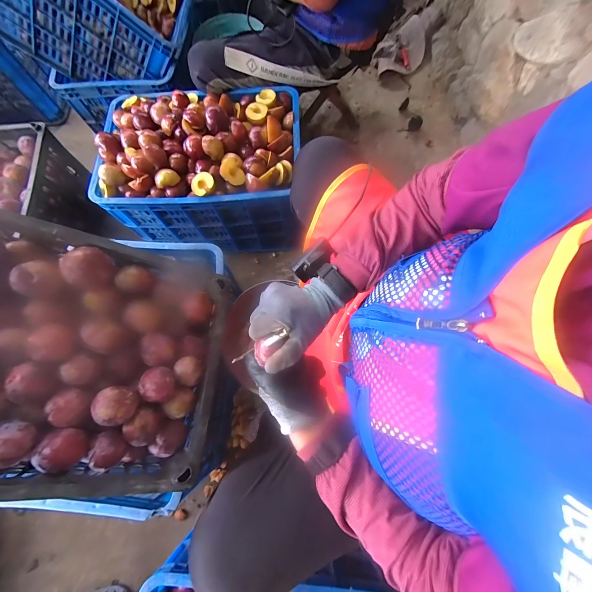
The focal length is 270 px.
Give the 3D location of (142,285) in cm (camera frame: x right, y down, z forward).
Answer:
(-26.0, -1.7, 45.3)

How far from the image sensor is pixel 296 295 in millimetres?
339

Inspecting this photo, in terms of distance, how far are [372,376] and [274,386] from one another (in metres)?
0.128

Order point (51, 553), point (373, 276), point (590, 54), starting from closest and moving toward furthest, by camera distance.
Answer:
point (373, 276)
point (590, 54)
point (51, 553)

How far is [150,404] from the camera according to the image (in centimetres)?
43.2

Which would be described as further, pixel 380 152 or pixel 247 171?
pixel 380 152

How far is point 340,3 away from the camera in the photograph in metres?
0.664

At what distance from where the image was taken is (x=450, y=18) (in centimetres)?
98.7

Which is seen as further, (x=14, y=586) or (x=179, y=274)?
(x=14, y=586)

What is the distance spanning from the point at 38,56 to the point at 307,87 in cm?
80.1

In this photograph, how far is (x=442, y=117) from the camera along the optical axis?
129.7 cm

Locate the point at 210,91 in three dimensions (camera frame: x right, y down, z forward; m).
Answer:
(-0.243, -0.580, 0.758)

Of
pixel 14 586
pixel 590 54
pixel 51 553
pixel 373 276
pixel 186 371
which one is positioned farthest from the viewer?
pixel 51 553

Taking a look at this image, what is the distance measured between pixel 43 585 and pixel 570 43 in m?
1.875

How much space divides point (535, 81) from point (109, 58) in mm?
1176

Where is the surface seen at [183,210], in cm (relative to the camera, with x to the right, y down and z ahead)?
(-29.9, -22.9, 71.3)

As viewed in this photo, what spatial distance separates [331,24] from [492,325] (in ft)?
2.872

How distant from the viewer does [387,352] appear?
25.6cm

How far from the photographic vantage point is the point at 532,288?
13.8 centimetres

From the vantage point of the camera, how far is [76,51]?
0.765 meters

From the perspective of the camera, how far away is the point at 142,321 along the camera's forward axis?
46.0cm

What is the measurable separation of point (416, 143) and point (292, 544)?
121.4 cm

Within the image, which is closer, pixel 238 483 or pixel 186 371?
pixel 238 483
